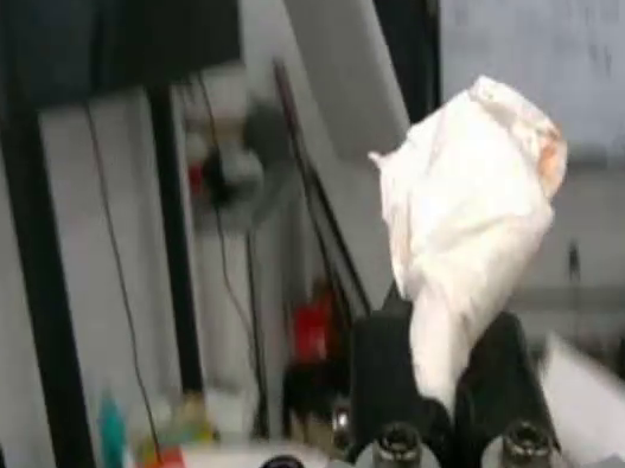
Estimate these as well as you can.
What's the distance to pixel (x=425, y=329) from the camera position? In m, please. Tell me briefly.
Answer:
Approximately 0.115 meters.
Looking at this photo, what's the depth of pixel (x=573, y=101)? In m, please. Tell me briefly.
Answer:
Its depth is about 2.534 meters.
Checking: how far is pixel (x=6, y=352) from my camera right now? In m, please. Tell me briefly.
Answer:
I'd estimate 0.892 meters.
